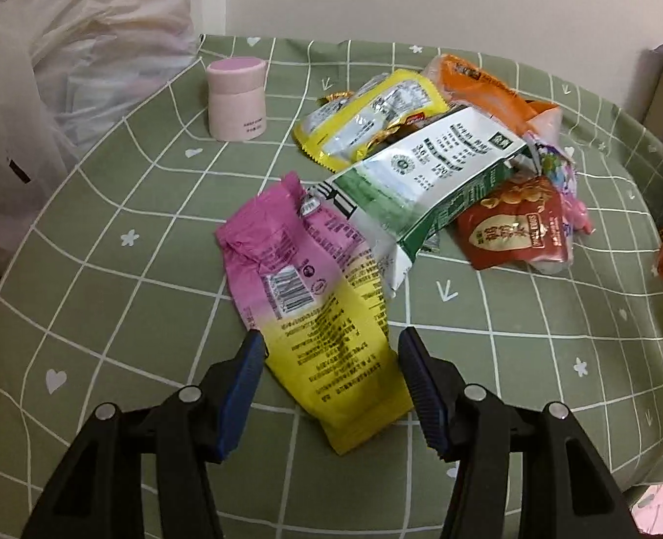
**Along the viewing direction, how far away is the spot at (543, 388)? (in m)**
That's 0.127 metres.

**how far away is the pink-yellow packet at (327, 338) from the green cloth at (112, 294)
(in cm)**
Around 11.8 centimetres.

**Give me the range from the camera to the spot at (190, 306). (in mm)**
136 millimetres, roughly.

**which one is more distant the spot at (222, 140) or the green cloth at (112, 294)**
The spot at (222, 140), it's more distant.

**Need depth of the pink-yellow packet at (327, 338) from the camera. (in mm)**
Estimated at 122 millimetres.

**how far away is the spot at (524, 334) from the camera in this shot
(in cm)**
That's 14.9 centimetres.

